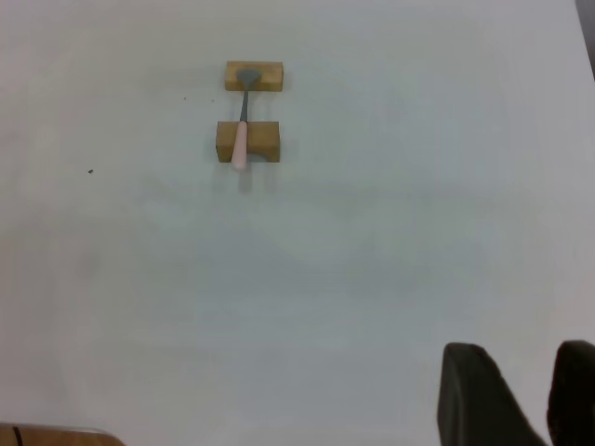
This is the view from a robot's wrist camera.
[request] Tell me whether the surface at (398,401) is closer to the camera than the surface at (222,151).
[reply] Yes
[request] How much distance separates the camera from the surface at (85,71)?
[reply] Around 24.6 inches
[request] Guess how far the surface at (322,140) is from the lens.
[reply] Around 23.0 inches
